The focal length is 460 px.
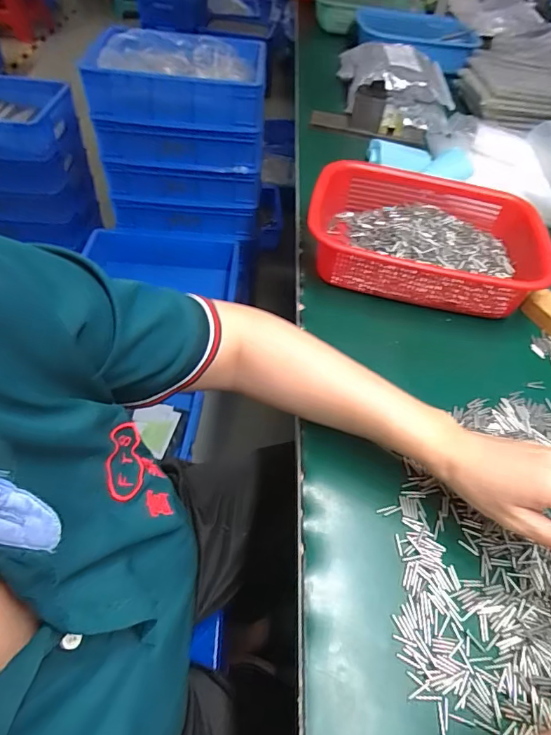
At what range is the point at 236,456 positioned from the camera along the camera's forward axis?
619mm

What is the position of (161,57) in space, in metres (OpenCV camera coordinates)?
(-0.283, -0.775, 1.147)

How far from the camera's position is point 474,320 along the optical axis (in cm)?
54.8

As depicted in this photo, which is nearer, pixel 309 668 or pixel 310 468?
pixel 309 668

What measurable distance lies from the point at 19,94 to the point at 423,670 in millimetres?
1735

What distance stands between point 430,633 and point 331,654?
7.4 centimetres

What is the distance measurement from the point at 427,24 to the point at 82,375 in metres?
1.247

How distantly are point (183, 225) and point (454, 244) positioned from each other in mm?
888

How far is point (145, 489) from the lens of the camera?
0.288 meters

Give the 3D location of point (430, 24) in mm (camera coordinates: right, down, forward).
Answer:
(379, -836, 1085)

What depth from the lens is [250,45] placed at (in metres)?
1.170

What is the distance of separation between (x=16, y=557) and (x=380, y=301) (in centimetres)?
45.9

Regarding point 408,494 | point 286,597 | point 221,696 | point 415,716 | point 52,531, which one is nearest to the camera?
point 52,531

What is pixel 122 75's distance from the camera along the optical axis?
1013mm

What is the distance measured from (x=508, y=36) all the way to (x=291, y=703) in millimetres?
1634

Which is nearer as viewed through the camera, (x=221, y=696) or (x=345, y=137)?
(x=221, y=696)

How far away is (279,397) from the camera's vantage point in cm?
38.9

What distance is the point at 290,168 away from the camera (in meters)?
1.913

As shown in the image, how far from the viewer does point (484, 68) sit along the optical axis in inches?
37.38

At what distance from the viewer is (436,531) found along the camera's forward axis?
1.237ft

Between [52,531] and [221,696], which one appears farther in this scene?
[221,696]

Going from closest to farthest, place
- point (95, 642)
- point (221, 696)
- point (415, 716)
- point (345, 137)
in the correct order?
point (95, 642)
point (415, 716)
point (221, 696)
point (345, 137)

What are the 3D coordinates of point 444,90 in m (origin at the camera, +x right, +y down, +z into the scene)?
(0.325, -0.531, 0.854)
